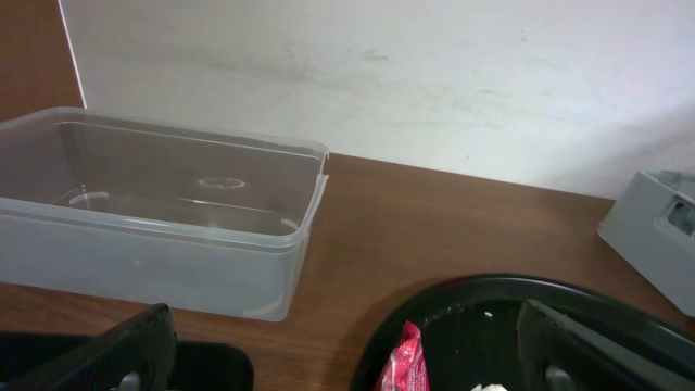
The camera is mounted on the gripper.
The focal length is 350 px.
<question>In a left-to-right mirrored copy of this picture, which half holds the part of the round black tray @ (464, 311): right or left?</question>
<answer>left</answer>
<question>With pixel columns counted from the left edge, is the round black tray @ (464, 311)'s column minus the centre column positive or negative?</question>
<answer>positive</answer>
